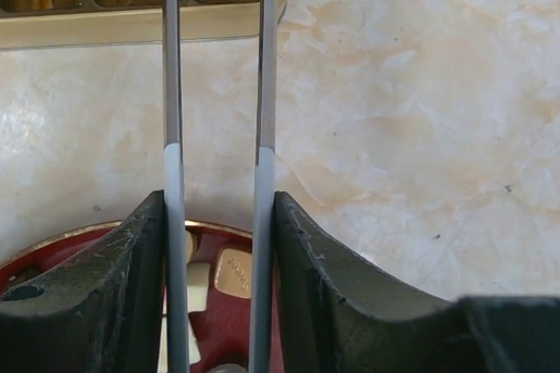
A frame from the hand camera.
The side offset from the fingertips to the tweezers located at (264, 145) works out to 1.3cm right.
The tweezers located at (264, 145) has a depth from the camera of 13.9cm.
